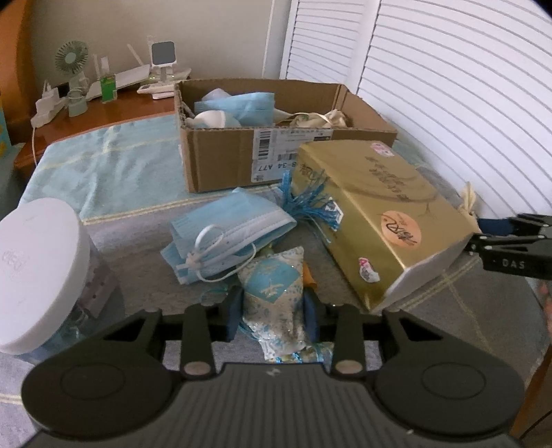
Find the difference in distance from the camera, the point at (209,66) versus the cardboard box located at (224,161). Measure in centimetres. Just about 54.9 centimetres.
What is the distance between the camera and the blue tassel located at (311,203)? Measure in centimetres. The camera is 20.7 centimetres from the blue tassel located at (311,203).
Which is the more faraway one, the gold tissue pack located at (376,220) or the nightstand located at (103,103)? Farther: the nightstand
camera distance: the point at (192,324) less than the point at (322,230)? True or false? True.
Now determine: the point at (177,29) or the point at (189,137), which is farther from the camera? It's the point at (177,29).
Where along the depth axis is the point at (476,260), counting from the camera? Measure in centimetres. About 21.7 centimetres from the camera.
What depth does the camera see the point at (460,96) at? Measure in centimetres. 27.3 centimetres from the camera.
